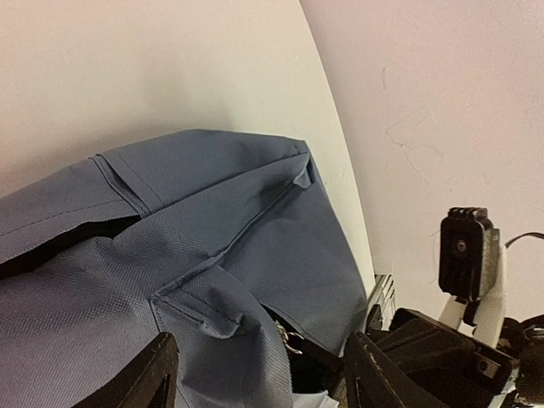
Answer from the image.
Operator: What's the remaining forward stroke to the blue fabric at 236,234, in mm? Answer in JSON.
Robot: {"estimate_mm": 91}
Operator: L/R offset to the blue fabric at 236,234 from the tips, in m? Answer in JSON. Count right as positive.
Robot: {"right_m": -0.018}
